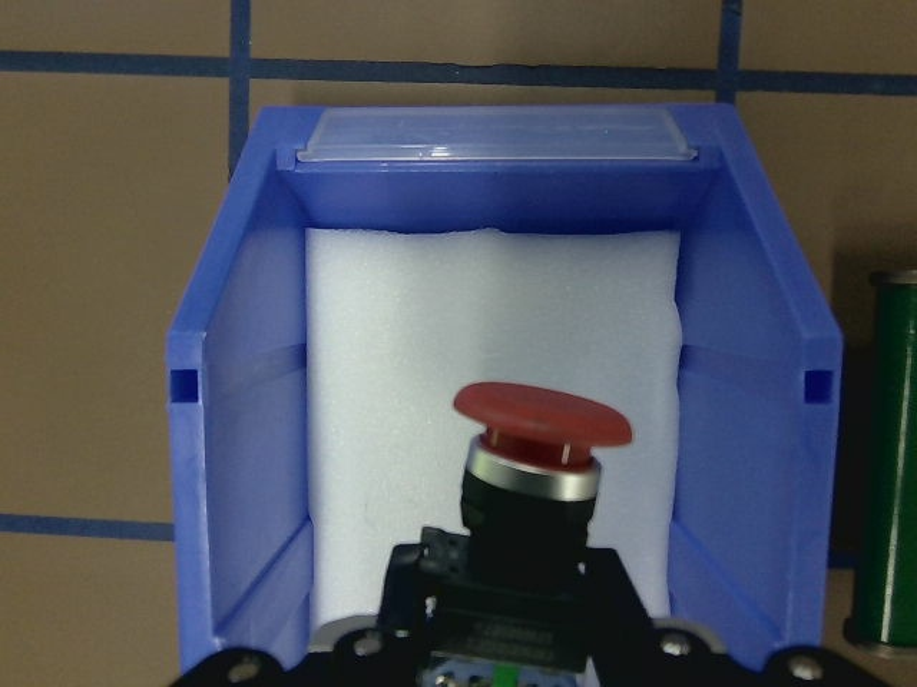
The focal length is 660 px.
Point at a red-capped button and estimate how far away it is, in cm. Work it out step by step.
Pixel: (549, 428)
Edges: (454, 407), (623, 445)
Size in the image = √((623 - 454)² + (445 - 407)²) = 173 px
Physical size ≈ 4.0 cm
Depth = focal length × physical size / size in the image = 660 × 4.0 / 173 = 15.3 cm
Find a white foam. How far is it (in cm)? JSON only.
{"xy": [419, 315], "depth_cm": 30.7}
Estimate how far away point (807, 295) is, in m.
0.20
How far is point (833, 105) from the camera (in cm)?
32.6
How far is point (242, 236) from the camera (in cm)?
23.4
